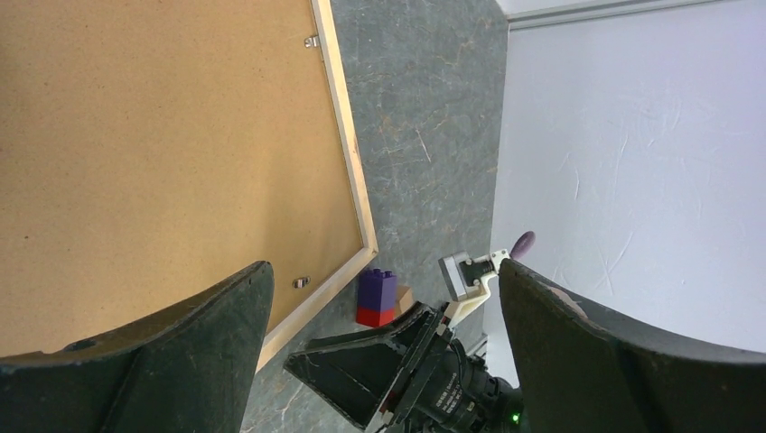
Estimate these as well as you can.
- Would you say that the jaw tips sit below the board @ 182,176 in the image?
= yes
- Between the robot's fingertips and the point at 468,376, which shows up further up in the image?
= the robot's fingertips
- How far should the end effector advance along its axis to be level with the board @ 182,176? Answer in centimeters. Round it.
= 10
